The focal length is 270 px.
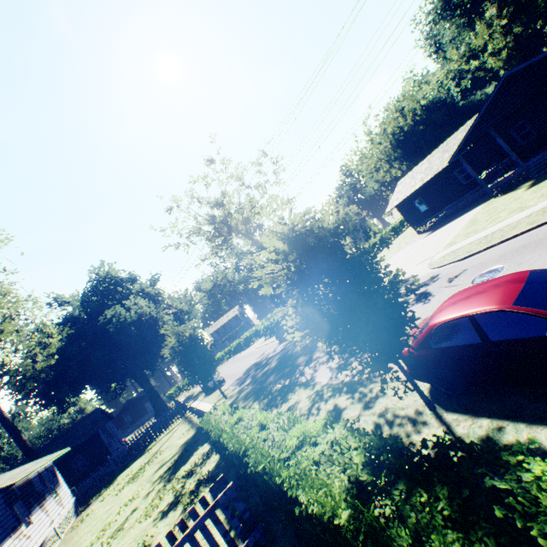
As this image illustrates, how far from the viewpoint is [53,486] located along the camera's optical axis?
20188mm

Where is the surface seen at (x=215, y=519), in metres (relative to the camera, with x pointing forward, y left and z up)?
(5.50, 1.16, -4.94)

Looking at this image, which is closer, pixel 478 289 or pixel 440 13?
pixel 478 289

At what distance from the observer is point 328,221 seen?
580cm

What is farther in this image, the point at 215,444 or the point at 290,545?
the point at 215,444

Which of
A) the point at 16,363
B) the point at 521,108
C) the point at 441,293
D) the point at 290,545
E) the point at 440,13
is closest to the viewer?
the point at 290,545

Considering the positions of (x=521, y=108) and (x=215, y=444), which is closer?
(x=215, y=444)

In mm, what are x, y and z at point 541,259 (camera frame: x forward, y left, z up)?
(8398, -8228, 433)

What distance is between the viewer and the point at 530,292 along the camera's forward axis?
4.45 meters

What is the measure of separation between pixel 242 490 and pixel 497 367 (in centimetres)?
762

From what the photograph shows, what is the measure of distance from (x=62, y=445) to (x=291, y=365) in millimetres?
27974

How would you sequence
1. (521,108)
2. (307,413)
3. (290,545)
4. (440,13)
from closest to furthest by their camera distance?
(290,545)
(307,413)
(521,108)
(440,13)

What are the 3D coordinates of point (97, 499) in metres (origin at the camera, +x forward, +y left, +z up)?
(21.05, 13.58, -17.40)

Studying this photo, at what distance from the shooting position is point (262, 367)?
2408 centimetres

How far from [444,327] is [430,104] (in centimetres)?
5757

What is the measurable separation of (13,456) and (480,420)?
8907 cm

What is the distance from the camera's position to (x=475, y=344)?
4.89 meters

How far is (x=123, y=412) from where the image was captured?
64.8 metres

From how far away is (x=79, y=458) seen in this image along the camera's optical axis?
35.1 meters

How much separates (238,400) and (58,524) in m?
14.3

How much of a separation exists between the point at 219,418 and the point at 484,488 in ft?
30.4

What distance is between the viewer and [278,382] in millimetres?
16219

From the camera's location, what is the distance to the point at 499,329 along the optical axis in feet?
14.9
